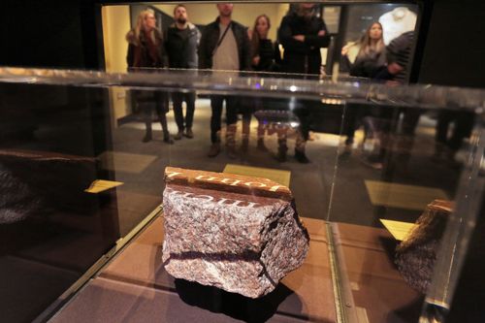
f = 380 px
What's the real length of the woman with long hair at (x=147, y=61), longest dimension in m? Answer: 1.66 m
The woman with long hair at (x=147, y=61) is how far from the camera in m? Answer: 4.72 m
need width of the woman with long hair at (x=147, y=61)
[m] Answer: 0.47 m
